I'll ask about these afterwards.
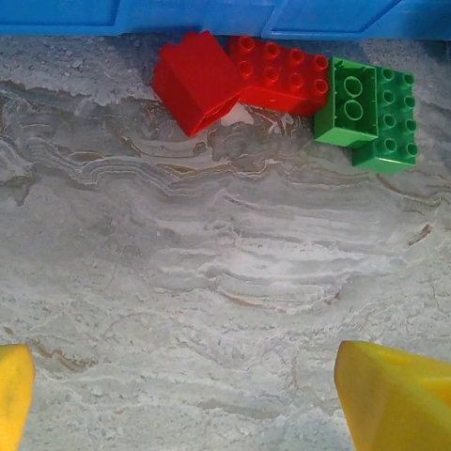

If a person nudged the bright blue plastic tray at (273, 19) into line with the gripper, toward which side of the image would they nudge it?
left
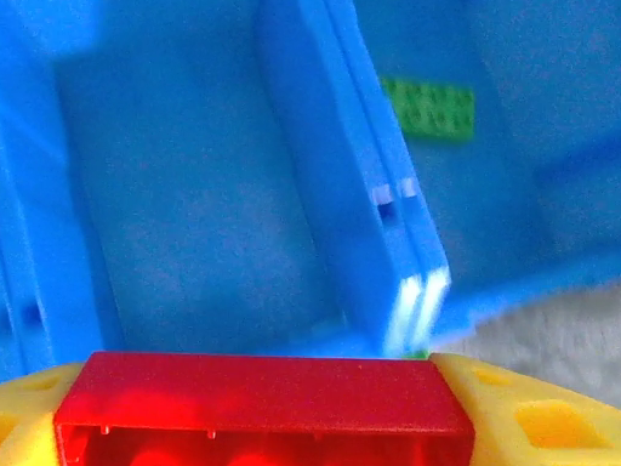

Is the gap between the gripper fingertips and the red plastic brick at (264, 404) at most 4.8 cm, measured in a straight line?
Yep.
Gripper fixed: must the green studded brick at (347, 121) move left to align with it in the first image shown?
Yep.
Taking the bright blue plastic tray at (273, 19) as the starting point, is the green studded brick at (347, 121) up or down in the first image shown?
down
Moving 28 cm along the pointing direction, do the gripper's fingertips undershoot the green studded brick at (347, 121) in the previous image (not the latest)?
Nope.
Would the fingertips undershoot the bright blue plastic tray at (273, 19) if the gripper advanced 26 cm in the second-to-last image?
Nope.
